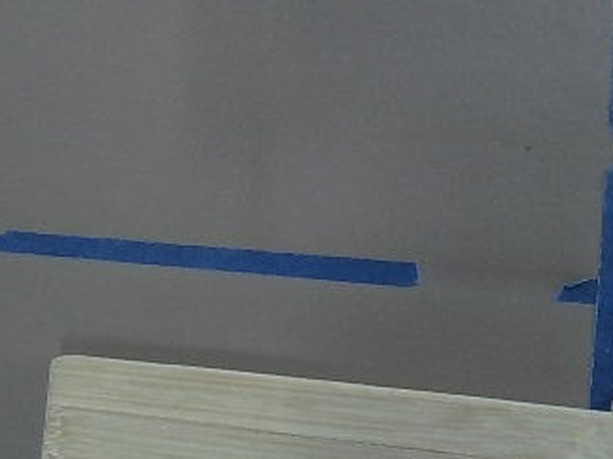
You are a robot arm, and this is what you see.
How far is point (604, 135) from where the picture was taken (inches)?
About 12.9 inches.

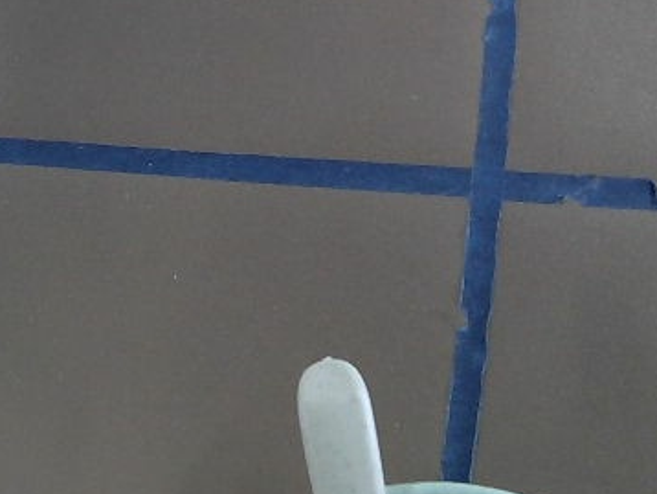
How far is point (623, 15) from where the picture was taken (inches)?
About 11.3 inches.

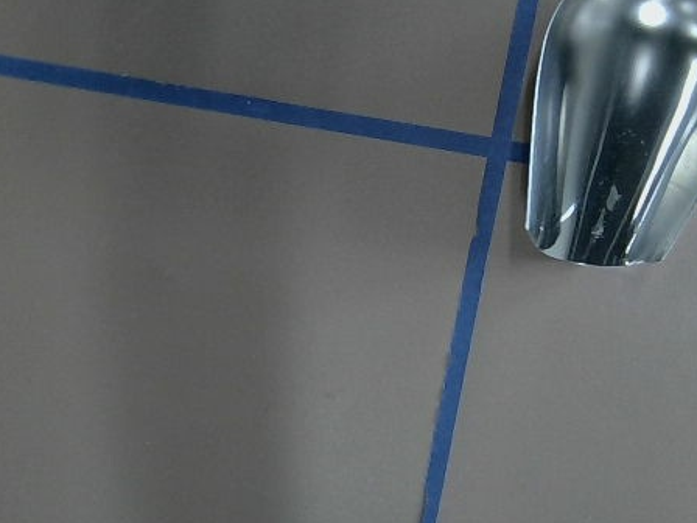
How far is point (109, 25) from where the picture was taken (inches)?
About 14.0 inches.

